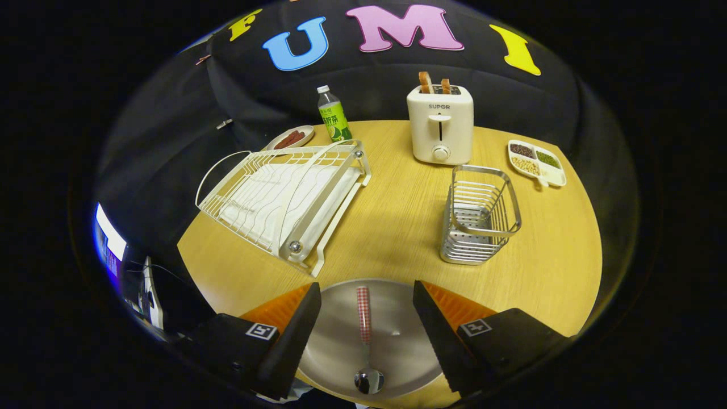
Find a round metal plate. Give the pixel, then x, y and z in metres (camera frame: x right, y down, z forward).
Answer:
(341,341), at (-0.034, 0.180, 0.172)

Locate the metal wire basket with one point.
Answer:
[480,216]

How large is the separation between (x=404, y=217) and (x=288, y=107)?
0.837 metres

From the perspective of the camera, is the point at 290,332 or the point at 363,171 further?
the point at 363,171

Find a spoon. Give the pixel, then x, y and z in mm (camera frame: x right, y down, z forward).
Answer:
(365, 341), at (-4, 176, 171)

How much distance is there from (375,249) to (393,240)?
0.030 meters

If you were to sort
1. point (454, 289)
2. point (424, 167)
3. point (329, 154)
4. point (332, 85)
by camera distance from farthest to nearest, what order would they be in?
point (332, 85)
point (329, 154)
point (424, 167)
point (454, 289)

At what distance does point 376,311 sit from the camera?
0.639ft

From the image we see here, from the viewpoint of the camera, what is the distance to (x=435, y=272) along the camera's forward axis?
222mm

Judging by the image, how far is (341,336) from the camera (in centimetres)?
17.7

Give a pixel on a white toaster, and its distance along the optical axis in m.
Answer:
[440,125], 0.264 m

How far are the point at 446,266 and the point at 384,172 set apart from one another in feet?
0.807

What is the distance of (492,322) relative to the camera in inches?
2.39

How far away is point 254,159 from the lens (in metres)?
0.495

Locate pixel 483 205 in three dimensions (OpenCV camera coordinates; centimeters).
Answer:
(17.9, -1.1, 25.2)

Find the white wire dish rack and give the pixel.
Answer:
[284, 195]

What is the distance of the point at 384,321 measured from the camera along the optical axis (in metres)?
0.187

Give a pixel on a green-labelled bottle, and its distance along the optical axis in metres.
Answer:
(334, 116), 0.406 metres

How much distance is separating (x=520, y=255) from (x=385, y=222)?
222 millimetres

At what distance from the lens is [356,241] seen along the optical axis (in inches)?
11.21

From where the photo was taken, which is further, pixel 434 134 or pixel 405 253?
pixel 434 134

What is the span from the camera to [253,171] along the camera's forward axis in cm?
51.3

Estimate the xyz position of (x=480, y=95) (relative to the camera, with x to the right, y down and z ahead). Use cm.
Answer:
(37.5, -44.8, 41.4)
